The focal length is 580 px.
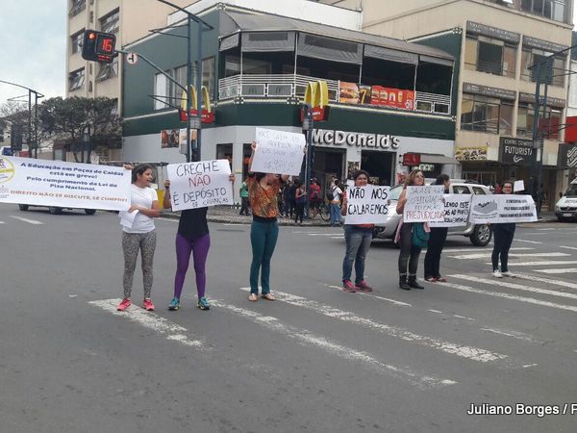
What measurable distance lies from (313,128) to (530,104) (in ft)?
53.7

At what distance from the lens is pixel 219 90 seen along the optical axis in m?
30.7

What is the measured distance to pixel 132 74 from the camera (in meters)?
40.8

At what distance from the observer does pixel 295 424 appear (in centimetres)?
394

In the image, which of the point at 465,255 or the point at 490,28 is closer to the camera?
the point at 465,255

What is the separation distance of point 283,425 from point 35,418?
169cm

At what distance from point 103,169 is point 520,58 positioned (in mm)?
34639

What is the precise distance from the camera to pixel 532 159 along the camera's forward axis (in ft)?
107

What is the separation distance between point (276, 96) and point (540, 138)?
1514 centimetres

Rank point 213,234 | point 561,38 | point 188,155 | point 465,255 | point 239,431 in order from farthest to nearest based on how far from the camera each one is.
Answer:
point 561,38 → point 188,155 → point 213,234 → point 465,255 → point 239,431

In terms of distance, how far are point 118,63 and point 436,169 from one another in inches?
967

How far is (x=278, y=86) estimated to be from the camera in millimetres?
29288

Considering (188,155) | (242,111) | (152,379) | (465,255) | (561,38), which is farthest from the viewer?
(561,38)

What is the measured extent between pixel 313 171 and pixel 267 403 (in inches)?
1056

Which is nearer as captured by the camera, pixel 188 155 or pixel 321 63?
pixel 188 155

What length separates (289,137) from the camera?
7.93 m

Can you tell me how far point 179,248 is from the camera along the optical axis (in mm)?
7137

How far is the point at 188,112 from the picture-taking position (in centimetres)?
2489

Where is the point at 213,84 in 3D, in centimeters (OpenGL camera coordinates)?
(-416, 729, -3153)

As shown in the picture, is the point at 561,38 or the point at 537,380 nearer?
the point at 537,380

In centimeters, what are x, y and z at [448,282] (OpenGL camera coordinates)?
(282, -116, -1028)

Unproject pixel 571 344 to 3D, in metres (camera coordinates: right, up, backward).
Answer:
(3.04, -1.38, -6.33)

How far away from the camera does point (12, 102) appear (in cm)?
5821
